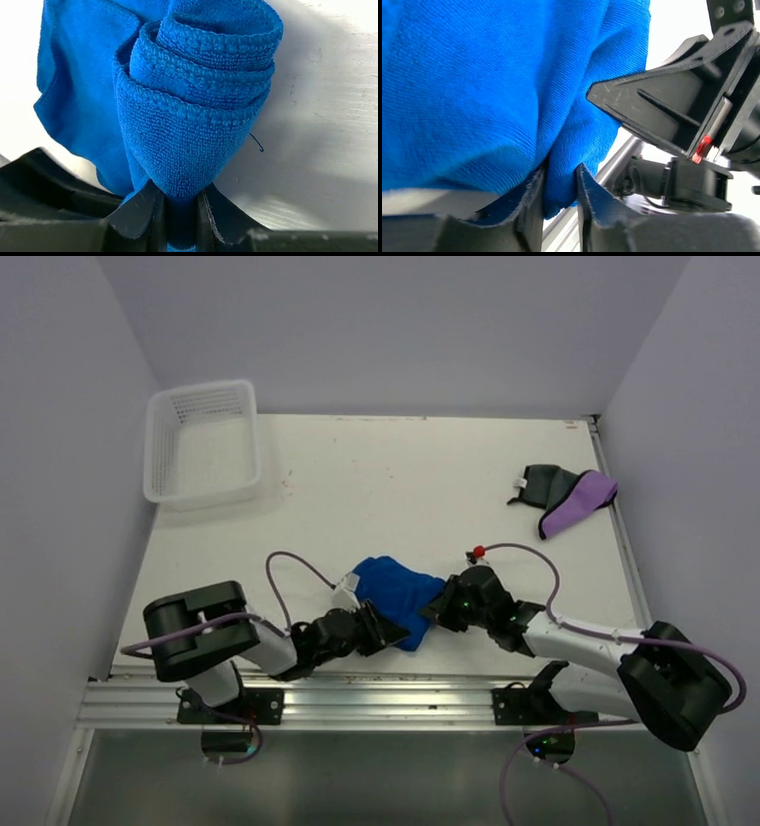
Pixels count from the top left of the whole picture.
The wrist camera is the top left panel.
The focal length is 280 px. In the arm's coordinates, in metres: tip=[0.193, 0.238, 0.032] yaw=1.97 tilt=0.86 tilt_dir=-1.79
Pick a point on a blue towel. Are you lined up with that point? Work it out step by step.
Blue towel: at (193, 107)
Going straight down, the gripper lands at: (207, 160)
Error right in the image ≈ 0.030 m (measured parallel to the ground, though from here the point appears left of the landing spot)
Error up in the image ≈ 0.049 m
Image right, in the arm's axes = (cos(yaw), sin(yaw)) = (cos(1.97), sin(1.97)) = (-0.389, 0.921)
Image up, in the arm's axes = (-sin(yaw), cos(yaw)) = (-0.921, -0.389)
Move = error right × image right + error up × image up = 0.030 × (-0.389, 0.921) + 0.049 × (-0.921, -0.389) = (-0.057, 0.009) m
New position = tip + move = (0.193, 0.238) + (-0.057, 0.009) = (0.136, 0.247) m
Length of the move = √((-0.057)² + 0.009²) = 0.058 m
Lined up (within 0.02 m)? 0.058 ≥ 0.02, so no
